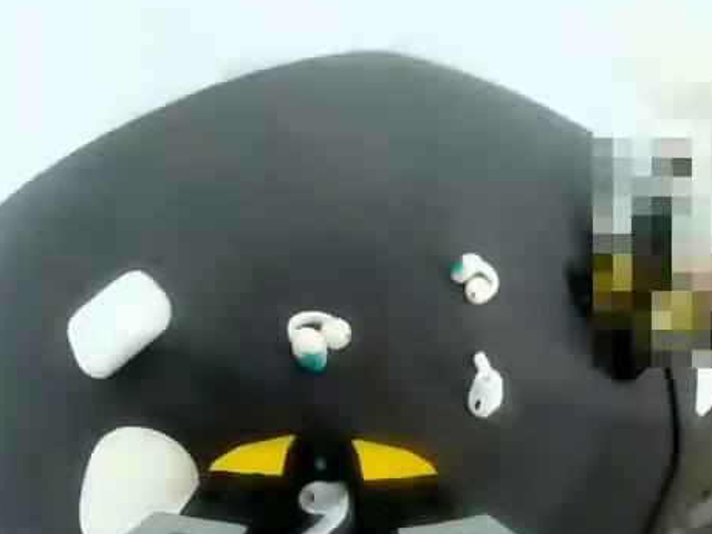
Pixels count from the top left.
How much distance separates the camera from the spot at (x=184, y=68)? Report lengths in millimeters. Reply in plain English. Maybe 376 mm.
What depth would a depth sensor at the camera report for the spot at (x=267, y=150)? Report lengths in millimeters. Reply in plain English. Looks like 266 mm.
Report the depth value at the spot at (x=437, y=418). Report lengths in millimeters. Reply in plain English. Roughly 129 mm from the viewpoint.
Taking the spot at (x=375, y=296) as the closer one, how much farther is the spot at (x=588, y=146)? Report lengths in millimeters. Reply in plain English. That's about 245 mm.
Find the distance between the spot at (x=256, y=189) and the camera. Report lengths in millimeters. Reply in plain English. The depth is 226 mm.
